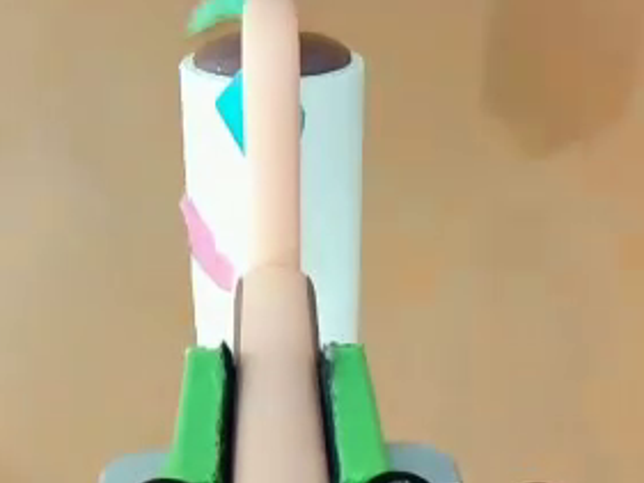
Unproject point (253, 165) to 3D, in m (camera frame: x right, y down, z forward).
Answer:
(-0.015, -0.017, 0.185)

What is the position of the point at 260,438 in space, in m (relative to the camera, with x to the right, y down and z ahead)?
(-0.010, 0.034, 0.140)

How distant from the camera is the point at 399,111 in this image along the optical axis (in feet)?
1.178

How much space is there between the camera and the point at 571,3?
1.015ft

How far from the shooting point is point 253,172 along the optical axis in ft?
0.609

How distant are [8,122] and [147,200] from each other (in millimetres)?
120

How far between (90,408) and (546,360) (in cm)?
30.8

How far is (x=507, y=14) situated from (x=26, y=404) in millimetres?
428

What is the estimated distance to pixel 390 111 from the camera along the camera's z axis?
361mm

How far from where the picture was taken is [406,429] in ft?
1.330

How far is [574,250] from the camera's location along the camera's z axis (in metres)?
0.339

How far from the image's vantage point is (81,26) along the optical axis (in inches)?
17.15

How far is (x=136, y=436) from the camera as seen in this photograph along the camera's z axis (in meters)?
0.510

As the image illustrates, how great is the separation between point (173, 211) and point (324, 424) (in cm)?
30.7

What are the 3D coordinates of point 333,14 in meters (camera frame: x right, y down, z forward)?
(0.006, -0.101, 0.361)

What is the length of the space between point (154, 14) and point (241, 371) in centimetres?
29.6

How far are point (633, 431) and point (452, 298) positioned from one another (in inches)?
4.05

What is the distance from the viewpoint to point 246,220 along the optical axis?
0.191 m
